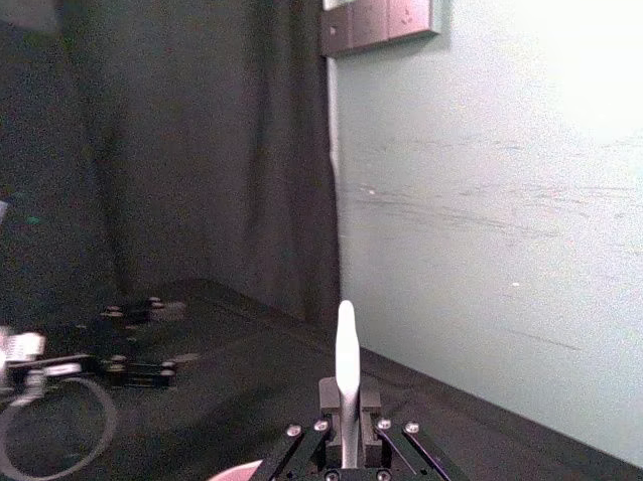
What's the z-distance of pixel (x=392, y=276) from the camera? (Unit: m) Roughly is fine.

0.89 meters

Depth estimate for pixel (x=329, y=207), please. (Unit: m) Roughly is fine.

0.92 meters

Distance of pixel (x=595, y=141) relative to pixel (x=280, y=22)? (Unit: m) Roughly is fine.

0.63 meters

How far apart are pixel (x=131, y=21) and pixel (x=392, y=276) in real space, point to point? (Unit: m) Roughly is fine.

0.71 meters

